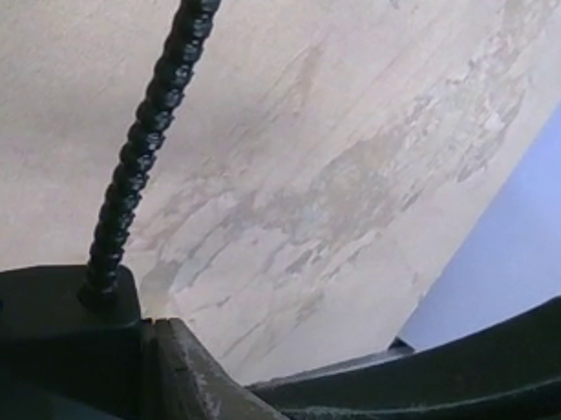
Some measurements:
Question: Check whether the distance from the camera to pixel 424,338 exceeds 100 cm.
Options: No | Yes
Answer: No

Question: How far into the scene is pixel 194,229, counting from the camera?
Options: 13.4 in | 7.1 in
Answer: 13.4 in

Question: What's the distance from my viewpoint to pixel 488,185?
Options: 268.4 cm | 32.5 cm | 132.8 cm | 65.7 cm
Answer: 65.7 cm

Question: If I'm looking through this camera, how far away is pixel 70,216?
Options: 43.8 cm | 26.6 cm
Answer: 26.6 cm

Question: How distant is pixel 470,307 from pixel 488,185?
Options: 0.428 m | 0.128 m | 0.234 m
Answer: 0.128 m

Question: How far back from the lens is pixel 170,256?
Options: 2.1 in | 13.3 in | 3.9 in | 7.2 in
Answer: 13.3 in

